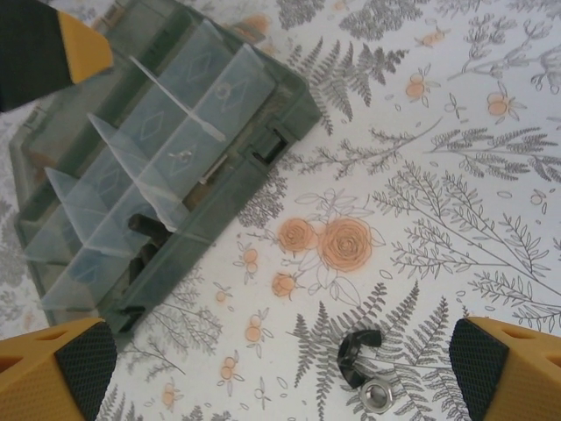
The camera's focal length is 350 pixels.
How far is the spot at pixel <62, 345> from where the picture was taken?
7.4 centimeters
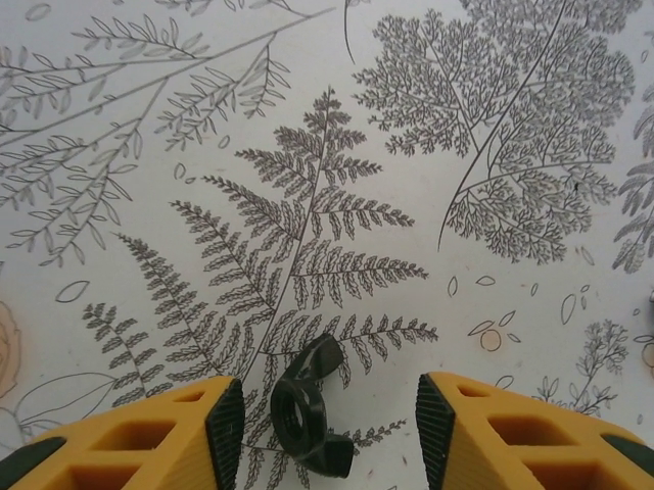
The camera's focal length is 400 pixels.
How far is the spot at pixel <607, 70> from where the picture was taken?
16.0 centimeters
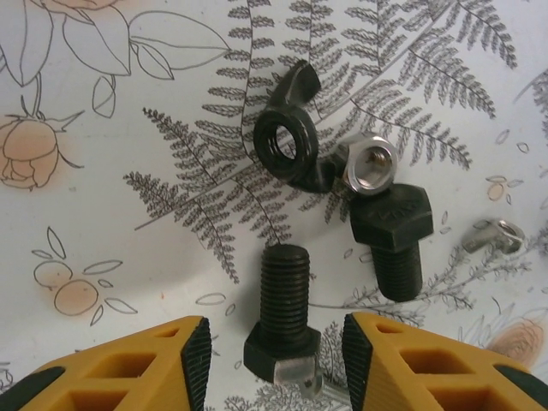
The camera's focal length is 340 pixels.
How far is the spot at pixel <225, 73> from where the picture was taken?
9.5 centimeters
